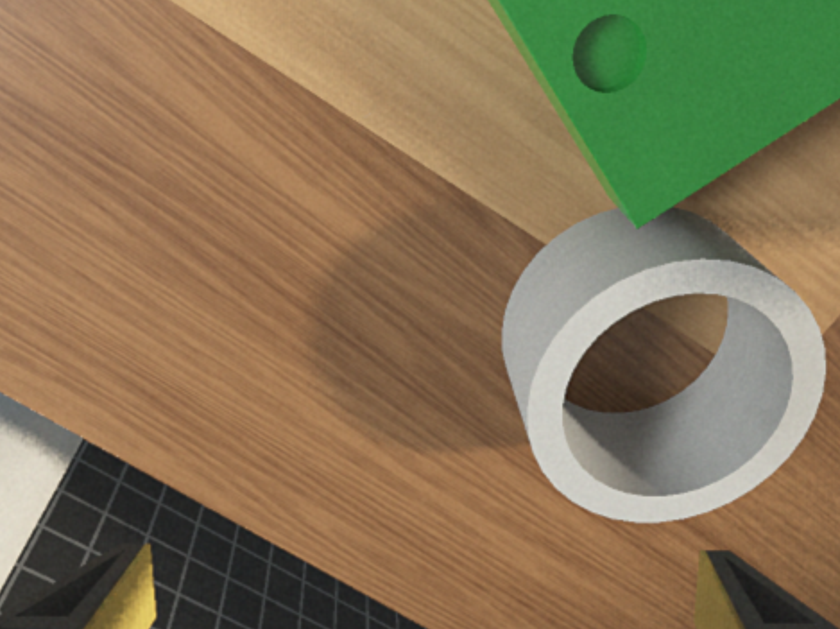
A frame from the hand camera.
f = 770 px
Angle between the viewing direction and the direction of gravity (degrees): 28 deg
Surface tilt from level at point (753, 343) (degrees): 90 deg
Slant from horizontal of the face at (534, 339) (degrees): 90 deg
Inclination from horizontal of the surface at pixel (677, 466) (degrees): 90 deg
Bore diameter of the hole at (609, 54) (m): 0.02 m
